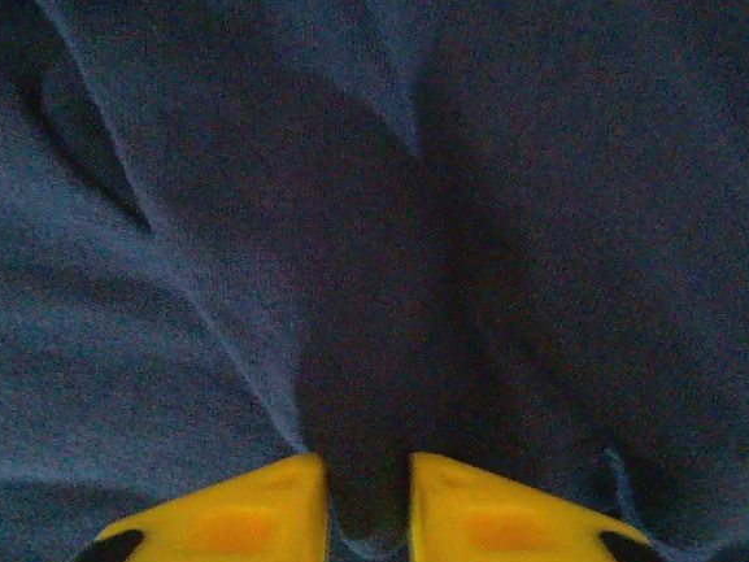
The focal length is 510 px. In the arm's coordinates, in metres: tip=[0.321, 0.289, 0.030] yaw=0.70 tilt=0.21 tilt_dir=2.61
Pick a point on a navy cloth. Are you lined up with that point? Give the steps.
Navy cloth: pixel (144, 304)
Where the gripper would land: (373, 463)
Gap right in the image ≈ -0.045 m
Gap up in the image ≈ 0.029 m
Image right, in the arm's axes = (cos(yaw), sin(yaw)) = (cos(0.70), sin(0.70)) = (0.765, 0.644)
Image up, in the arm's axes = (-sin(yaw), cos(yaw)) = (-0.644, 0.765)
Move = gap right × image right + gap up × image up = -0.045 × (0.765, 0.644) + 0.029 × (-0.644, 0.765) = (-0.053, -0.007) m
Target = tip + move = (0.321, 0.289) + (-0.053, -0.007) = (0.268, 0.282) m
Distance to move = √((-0.053)² + (-0.007)²) = 0.053 m
Lined up (within 0.02 m)? 0.053 ≥ 0.02, so no
